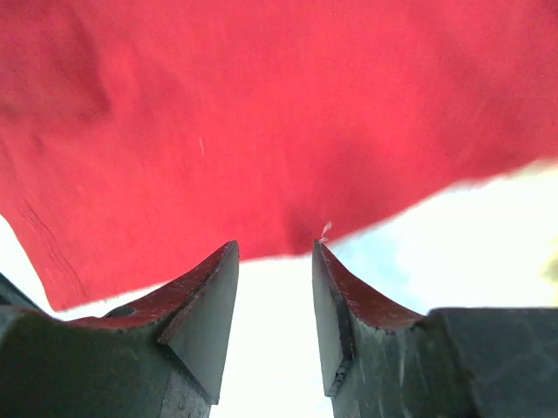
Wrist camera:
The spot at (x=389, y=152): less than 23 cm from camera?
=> yes
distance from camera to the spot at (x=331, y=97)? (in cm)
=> 17.5 cm
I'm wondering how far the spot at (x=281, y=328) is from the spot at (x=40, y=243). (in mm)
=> 168 mm
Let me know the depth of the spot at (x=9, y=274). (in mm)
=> 230 mm
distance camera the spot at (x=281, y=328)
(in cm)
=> 24.5 cm
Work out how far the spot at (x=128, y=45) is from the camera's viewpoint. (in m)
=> 0.165 m
